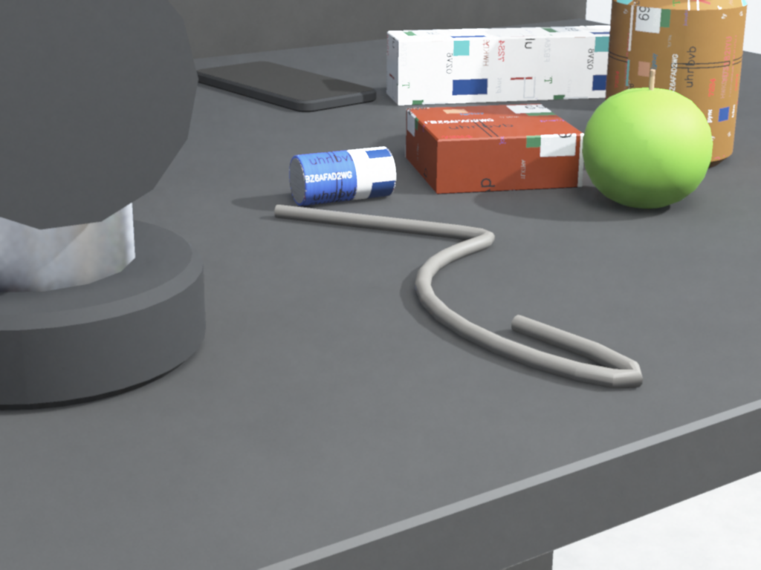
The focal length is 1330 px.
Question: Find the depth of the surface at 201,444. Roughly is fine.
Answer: Roughly 43 centimeters.

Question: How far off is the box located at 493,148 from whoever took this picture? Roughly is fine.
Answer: Approximately 71 centimeters.

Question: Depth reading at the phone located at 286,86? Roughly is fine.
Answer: Somewhere near 93 centimeters.

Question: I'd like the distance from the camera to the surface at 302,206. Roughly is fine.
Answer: About 69 centimeters.

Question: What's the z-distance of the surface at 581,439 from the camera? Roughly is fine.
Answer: It's about 44 centimeters away.

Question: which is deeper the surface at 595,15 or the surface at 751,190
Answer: That would be the surface at 595,15.

